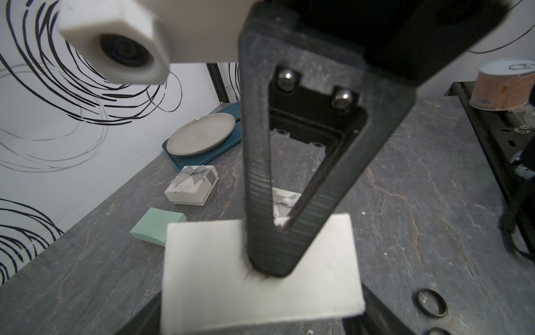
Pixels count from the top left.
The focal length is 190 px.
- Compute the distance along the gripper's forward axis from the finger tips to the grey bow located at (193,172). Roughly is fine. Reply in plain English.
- About 27 cm.
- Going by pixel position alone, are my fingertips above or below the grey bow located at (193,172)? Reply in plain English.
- In the picture, the fingertips are below the grey bow located at (193,172).
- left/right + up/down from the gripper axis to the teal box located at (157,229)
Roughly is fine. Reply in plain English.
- It's 17 cm left and 13 cm down in the gripper's frame.
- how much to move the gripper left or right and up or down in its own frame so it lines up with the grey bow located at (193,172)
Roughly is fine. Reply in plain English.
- The alignment correction needed for the grey bow located at (193,172) in the gripper's own frame is 15 cm left and 9 cm down.
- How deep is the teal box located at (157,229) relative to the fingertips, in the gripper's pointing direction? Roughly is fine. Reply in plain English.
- Around 17 cm forward.
